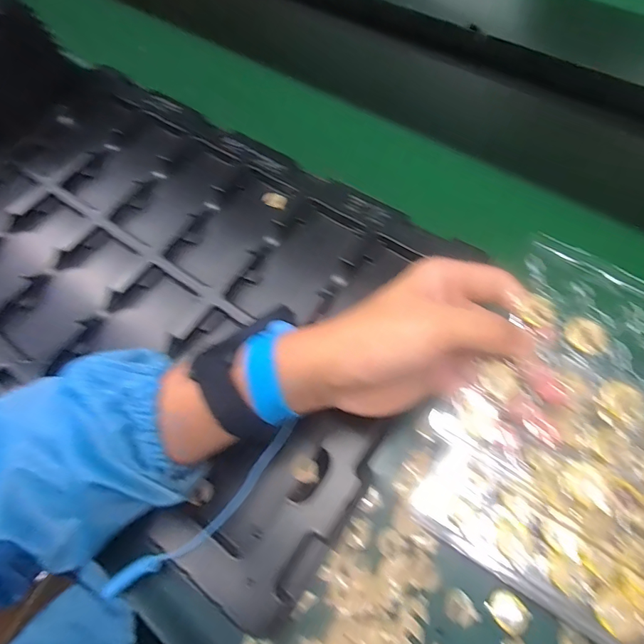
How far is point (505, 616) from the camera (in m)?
0.275
